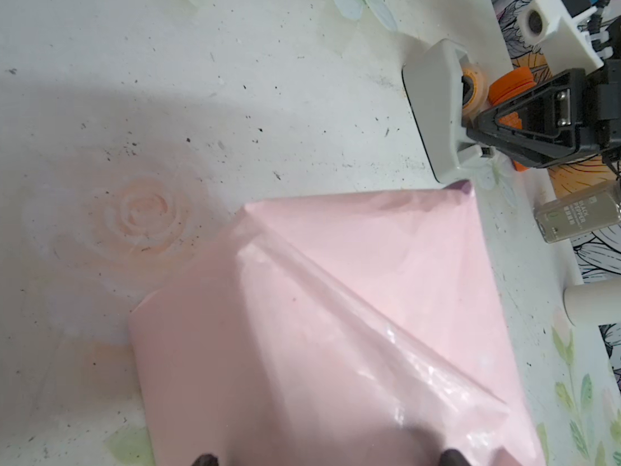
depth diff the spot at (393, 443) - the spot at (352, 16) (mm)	-286
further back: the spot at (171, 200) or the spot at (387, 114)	spot at (387, 114)
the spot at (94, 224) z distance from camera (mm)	185
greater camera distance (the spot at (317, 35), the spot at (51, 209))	spot at (317, 35)
